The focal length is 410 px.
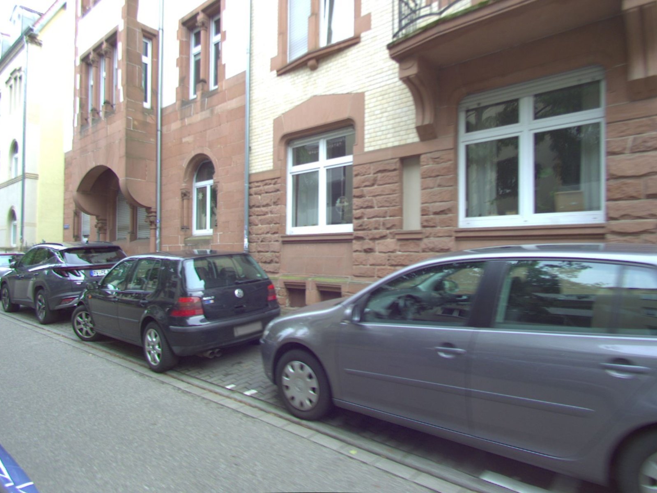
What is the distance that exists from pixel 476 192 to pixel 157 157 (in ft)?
29.5

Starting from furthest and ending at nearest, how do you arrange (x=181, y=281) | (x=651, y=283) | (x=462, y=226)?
(x=462, y=226) > (x=181, y=281) > (x=651, y=283)

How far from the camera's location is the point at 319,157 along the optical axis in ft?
29.2

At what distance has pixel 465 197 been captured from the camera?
21.0ft

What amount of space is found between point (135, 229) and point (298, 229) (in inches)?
288

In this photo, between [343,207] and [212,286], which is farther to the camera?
[343,207]

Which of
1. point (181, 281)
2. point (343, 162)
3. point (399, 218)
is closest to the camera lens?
point (181, 281)

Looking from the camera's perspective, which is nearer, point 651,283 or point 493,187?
point 651,283

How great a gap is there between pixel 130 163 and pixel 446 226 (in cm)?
899

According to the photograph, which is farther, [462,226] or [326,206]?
[326,206]

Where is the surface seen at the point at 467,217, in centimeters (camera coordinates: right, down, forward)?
(215, -44, 641)

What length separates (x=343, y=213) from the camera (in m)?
8.58

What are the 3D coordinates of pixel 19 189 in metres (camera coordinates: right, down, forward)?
(-16.46, -2.95, 21.31)

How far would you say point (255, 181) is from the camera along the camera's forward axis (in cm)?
914

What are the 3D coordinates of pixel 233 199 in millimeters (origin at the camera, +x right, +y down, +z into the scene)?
(-2258, -1074, 9669)

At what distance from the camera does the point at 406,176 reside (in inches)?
274

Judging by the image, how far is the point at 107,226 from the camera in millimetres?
14115

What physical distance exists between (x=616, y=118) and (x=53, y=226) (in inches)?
959

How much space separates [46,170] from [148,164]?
13.6m

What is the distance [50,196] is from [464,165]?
22.5 m

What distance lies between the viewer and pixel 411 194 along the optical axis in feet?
22.7

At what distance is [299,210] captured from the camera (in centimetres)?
918

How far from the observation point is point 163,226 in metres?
11.7
